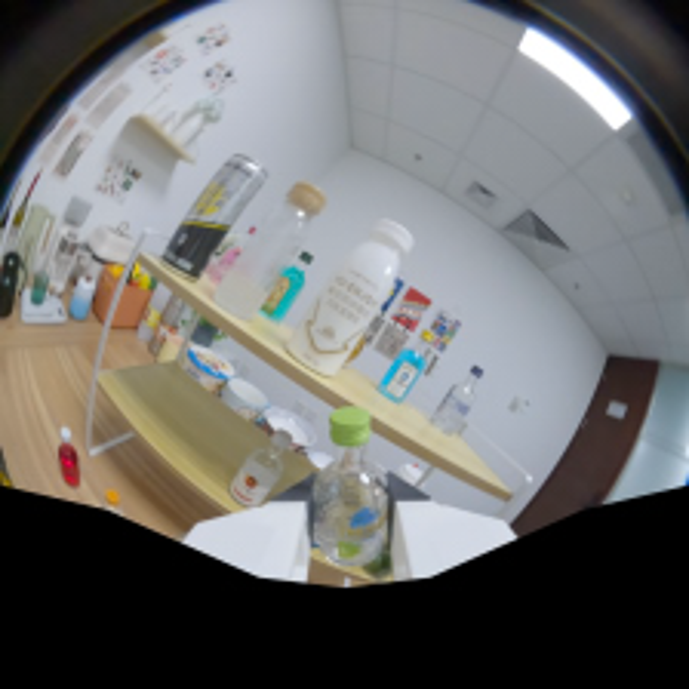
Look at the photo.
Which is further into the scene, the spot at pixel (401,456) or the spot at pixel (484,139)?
spot at pixel (401,456)
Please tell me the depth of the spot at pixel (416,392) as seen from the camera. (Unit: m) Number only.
2.04
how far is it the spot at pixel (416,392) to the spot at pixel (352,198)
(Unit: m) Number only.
1.68
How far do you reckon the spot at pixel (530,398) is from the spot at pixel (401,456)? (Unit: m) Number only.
1.31
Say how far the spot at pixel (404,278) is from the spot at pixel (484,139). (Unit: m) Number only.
1.26
